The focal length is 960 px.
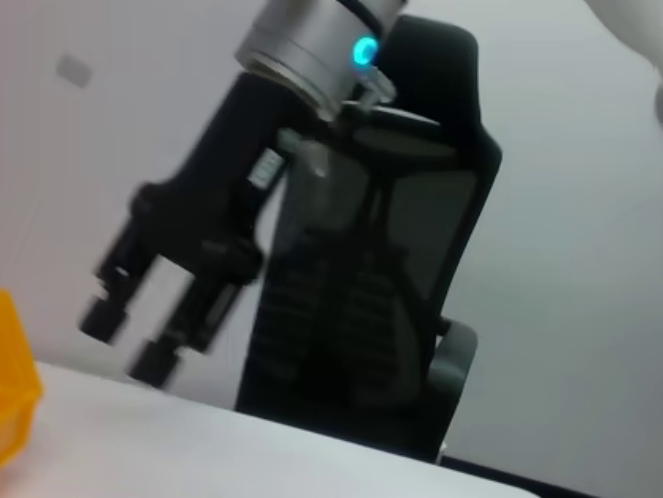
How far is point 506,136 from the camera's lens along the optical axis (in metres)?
2.651

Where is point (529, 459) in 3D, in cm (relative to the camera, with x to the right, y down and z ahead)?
(59.1, 62.8, 285.3)

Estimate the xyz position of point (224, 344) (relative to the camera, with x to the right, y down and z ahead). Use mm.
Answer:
(-100, 89, 892)

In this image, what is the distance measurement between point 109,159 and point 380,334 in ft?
3.605

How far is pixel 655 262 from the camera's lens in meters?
2.723

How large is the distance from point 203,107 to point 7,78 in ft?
0.580

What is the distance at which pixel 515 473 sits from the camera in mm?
2844

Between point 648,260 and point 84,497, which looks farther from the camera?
point 648,260

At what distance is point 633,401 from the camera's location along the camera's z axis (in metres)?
2.809

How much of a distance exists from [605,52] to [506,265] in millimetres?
640

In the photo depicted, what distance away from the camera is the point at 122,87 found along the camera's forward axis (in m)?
0.862

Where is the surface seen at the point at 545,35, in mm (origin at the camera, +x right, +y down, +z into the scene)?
(575, -574, 2586)

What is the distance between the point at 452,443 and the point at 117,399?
213.6 centimetres

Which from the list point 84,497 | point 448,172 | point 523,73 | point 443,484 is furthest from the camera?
point 523,73

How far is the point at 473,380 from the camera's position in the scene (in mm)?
2808

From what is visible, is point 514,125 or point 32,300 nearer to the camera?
point 32,300

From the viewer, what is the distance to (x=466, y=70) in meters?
1.858

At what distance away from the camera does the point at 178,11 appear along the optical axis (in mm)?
849

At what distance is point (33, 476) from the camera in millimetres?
650

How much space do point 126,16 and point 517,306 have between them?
6.795 feet

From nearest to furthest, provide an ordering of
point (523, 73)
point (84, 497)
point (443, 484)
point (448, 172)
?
point (84, 497) → point (443, 484) → point (448, 172) → point (523, 73)

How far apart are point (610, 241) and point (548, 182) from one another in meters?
0.249

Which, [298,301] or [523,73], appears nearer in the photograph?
[298,301]
